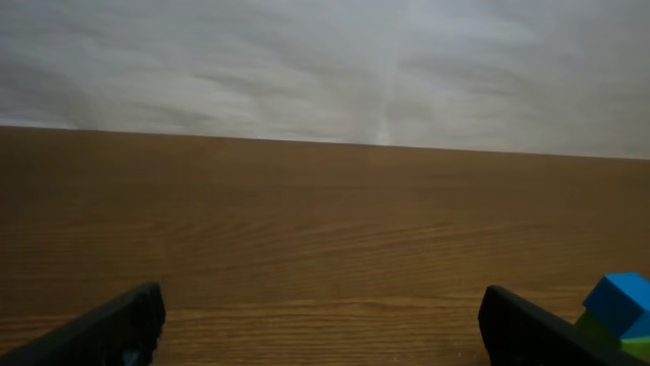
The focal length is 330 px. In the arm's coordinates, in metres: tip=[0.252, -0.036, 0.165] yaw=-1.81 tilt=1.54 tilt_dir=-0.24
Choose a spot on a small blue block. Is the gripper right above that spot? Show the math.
Small blue block: pixel (616, 301)
Where the gripper would land: below the image
Error right in the image ≈ 0.200 m
Error up in the image ≈ 0.097 m
Image right, in the arm's axes = (cos(yaw), sin(yaw)) = (cos(-1.81), sin(-1.81)) = (-0.237, -0.972)
Image up, in the arm's axes = (-sin(yaw), cos(yaw)) = (0.972, -0.237)
Move = error right * image right + error up * image up = 0.200 * (-0.237, -0.972) + 0.097 * (0.972, -0.237) = (0.047, -0.217) m
Goal = tip + move = (0.252, -0.036) + (0.047, -0.217) = (0.299, -0.253) m
Length of the move = sqrt(0.047^2 + (-0.217)^2) = 0.222 m
Lined up (within 0.02 m)? 0.222 >= 0.02, so no
